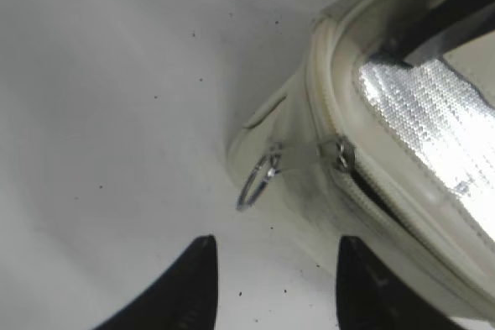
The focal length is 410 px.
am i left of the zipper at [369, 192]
Yep.

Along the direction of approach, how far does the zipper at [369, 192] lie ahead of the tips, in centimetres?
Approximately 2.3 cm.

